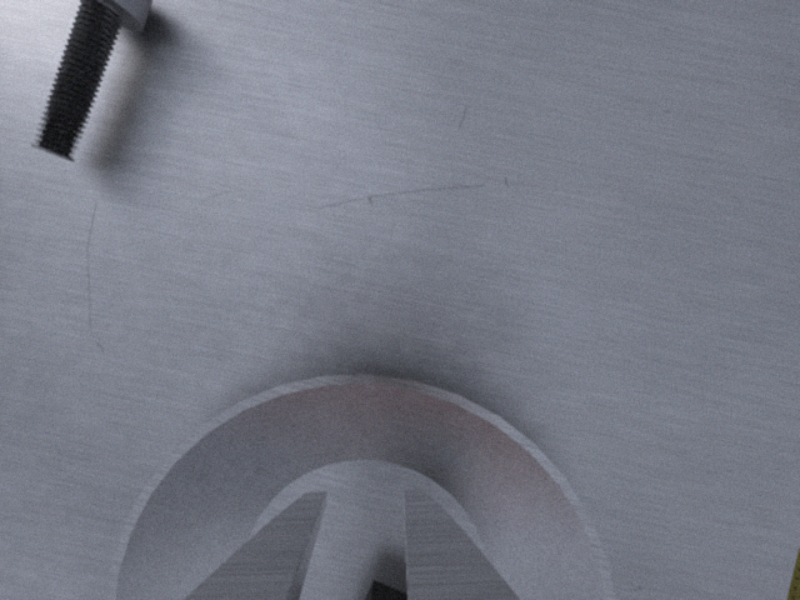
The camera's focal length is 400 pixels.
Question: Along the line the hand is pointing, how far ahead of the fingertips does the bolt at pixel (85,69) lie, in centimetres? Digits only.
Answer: 2.5

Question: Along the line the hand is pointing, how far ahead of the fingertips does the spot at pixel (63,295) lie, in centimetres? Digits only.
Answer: 3.9

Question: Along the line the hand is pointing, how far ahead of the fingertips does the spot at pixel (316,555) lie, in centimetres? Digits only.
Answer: 3.0

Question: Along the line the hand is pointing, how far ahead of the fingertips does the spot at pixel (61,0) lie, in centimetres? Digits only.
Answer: 4.1

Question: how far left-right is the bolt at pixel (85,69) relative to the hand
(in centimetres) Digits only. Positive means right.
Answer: -9.4

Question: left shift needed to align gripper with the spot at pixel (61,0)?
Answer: yes

